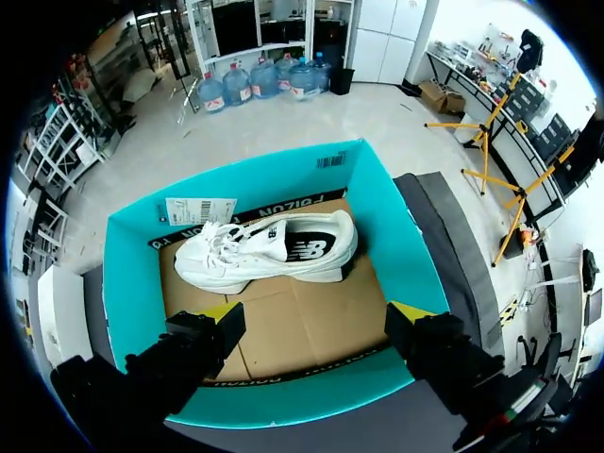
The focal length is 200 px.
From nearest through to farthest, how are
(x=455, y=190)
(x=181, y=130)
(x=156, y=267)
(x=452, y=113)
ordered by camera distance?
(x=156, y=267) → (x=455, y=190) → (x=181, y=130) → (x=452, y=113)

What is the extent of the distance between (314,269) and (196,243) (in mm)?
183

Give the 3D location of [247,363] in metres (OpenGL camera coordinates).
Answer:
(-0.110, -0.211, -0.254)

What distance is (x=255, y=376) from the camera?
24.6 centimetres

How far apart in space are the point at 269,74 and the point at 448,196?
79.34 inches

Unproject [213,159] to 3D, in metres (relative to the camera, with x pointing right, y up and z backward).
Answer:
(-0.837, 0.599, -1.388)

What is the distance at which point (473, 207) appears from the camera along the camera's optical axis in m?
1.343

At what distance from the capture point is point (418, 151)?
5.045 ft

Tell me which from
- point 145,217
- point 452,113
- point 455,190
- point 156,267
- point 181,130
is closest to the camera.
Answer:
point 145,217

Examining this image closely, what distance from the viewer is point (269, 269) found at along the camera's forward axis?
22.4cm

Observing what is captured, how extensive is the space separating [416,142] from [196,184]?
193.4 centimetres

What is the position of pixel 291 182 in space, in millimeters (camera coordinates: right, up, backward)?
(-36, 72, -279)

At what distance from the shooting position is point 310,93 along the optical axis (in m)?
1.662

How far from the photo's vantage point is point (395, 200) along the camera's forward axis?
0.702 feet

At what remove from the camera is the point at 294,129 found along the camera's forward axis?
5.044ft

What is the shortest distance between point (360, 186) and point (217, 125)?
1.912 metres

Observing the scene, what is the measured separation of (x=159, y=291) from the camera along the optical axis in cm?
26.8

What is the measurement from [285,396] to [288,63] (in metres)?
2.296

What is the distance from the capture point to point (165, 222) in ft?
0.817

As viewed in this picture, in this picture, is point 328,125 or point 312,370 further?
point 328,125

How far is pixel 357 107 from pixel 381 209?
1.995 m

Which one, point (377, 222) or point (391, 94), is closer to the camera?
point (377, 222)

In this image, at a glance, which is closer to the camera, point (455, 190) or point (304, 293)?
point (304, 293)
